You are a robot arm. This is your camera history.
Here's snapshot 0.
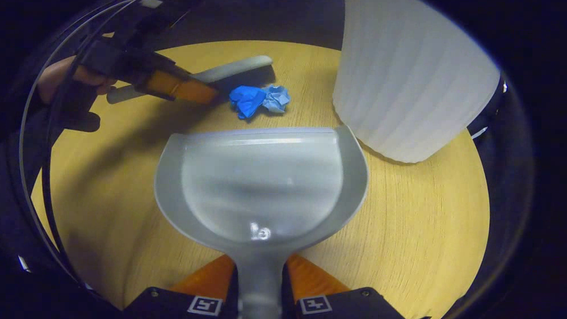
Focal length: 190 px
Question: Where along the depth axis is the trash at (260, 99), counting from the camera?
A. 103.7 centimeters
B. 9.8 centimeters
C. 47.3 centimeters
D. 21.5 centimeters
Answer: D

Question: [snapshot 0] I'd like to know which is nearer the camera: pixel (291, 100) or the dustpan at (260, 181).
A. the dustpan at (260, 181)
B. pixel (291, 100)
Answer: A

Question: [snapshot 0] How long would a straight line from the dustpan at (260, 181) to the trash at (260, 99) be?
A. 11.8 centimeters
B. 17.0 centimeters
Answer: A

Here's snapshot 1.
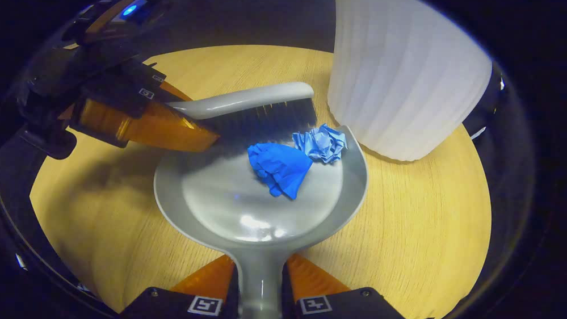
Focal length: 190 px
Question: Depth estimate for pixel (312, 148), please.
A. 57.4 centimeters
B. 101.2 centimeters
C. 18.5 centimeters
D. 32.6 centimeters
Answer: C

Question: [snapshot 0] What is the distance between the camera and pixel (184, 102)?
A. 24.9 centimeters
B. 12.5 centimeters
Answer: A

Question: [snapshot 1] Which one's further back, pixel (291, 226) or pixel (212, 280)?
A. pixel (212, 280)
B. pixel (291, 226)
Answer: B

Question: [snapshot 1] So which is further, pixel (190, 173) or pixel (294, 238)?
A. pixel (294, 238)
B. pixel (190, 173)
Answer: B

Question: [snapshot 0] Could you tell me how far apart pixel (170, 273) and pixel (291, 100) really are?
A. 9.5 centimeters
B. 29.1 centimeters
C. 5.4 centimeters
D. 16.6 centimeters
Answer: B

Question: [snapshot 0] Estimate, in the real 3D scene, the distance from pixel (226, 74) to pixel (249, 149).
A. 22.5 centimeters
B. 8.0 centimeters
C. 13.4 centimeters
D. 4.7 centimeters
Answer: C

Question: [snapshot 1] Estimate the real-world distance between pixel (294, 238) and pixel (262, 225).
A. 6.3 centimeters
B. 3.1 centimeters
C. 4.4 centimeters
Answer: B

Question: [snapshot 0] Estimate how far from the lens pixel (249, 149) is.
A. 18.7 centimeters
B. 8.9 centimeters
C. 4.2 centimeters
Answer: A

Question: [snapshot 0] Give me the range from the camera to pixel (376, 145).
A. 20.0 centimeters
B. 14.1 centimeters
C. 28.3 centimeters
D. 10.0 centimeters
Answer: A

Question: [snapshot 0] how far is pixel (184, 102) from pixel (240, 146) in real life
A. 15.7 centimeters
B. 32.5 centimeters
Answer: A

